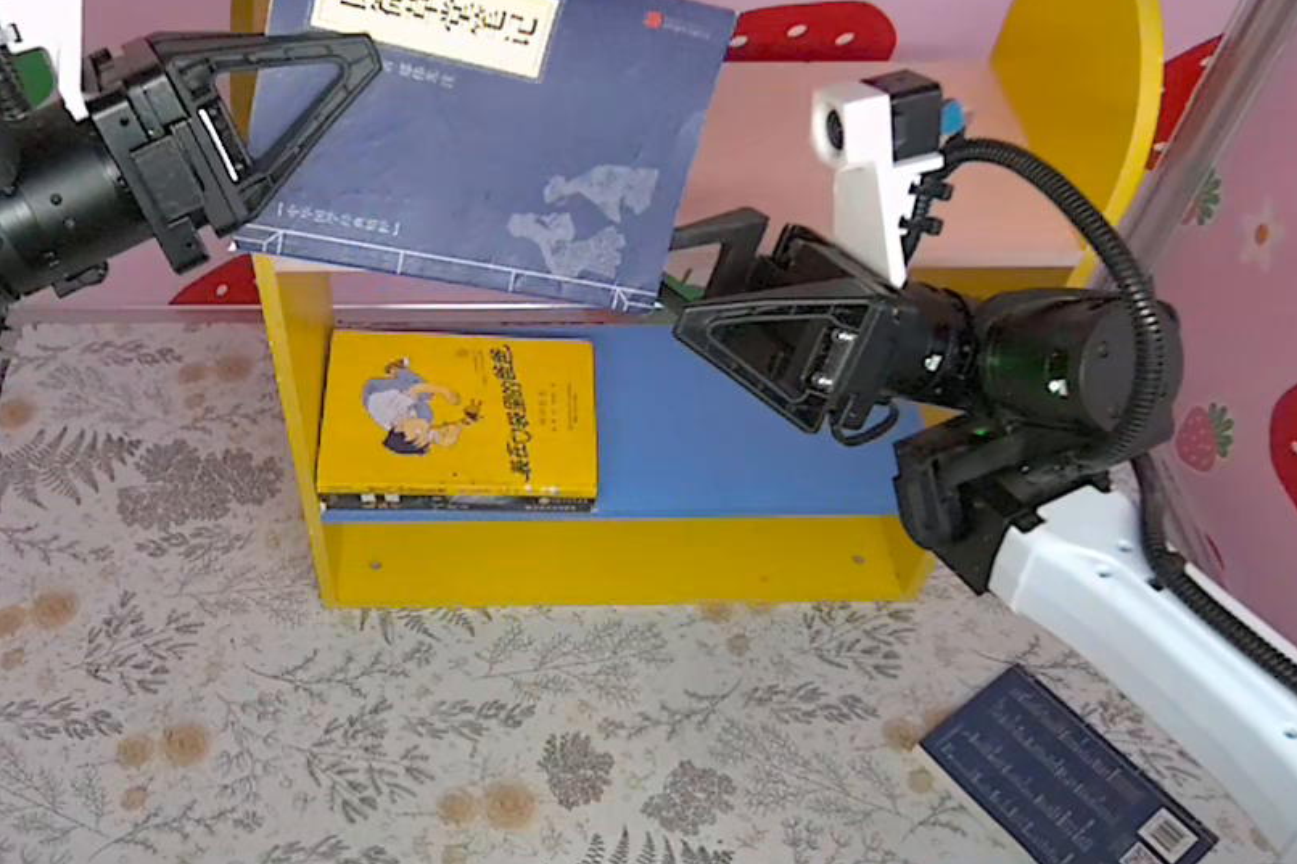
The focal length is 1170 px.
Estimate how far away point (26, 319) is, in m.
1.27
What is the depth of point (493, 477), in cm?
88.4
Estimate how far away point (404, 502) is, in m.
0.89
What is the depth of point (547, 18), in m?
0.45
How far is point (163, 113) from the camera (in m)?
0.38
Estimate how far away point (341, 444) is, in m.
0.90
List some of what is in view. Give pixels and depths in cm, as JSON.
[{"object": "yellow cartoon cover book", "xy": [412, 423], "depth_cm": 90.8}]
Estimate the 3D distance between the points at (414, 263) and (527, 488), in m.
0.42
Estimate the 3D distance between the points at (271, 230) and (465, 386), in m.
0.48
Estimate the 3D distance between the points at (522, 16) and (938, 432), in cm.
30.4
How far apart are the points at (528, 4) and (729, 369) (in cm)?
17.0
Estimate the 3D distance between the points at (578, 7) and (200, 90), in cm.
15.0
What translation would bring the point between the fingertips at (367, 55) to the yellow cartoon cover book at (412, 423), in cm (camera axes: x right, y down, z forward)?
-1.1, 13.7, 46.8
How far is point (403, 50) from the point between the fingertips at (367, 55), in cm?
1.3
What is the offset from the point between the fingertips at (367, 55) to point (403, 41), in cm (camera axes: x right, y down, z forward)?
1.4, -0.4, -0.4
